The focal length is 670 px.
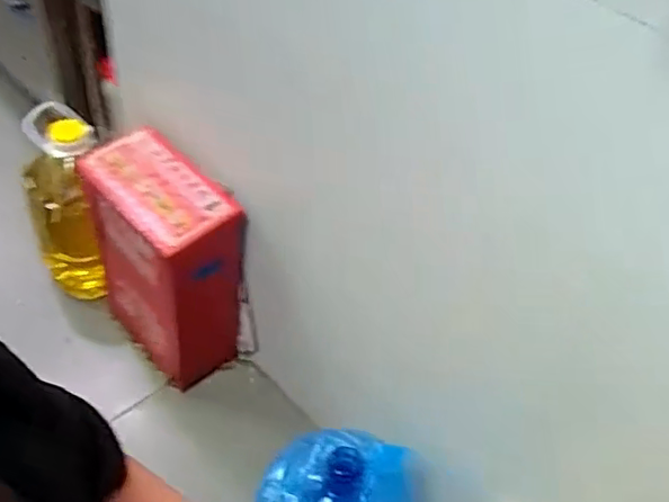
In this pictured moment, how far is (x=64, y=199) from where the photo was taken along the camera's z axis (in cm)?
167.6

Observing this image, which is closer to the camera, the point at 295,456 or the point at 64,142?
the point at 295,456

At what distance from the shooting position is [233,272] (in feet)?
5.21

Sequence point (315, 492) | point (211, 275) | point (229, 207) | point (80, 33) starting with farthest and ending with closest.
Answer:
point (80, 33)
point (211, 275)
point (229, 207)
point (315, 492)

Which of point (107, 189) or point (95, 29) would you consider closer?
point (107, 189)

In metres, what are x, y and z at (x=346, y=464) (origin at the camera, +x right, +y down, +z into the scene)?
(0.020, 0.356, 1.111)

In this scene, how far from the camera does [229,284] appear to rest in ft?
5.28

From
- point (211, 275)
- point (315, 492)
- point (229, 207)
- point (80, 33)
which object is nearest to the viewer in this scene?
point (315, 492)

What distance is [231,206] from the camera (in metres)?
1.36

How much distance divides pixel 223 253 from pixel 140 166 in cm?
27.0

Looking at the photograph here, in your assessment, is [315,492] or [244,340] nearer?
[315,492]

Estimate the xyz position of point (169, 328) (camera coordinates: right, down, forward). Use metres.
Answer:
(-0.403, 0.188, 1.626)

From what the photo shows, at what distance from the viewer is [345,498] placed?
1.10 meters

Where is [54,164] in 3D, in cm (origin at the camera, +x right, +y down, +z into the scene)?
(-69.5, -21.4, 165.5)

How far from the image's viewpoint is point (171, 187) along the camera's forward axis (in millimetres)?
1402

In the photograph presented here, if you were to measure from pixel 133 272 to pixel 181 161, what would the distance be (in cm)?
29.4

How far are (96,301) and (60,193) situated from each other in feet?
1.00

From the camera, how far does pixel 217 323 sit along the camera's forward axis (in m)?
1.68

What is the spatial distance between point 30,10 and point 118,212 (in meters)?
0.86

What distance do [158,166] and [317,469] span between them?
0.72m

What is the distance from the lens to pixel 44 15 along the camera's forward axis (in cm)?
186.1

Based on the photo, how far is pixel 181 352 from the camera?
5.562ft

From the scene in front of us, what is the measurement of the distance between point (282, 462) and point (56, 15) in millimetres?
1370
